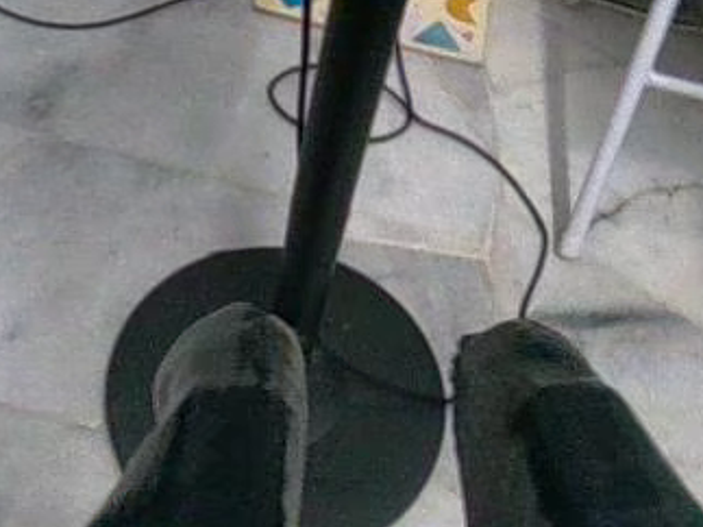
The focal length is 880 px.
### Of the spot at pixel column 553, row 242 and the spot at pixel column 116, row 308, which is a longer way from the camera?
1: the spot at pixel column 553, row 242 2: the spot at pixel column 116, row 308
1

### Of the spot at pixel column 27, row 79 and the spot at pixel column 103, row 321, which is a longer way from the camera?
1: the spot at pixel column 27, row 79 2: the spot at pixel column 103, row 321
1

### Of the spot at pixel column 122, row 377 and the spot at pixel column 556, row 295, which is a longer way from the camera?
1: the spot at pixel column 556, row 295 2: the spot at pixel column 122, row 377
1

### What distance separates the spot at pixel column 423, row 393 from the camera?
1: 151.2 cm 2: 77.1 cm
2

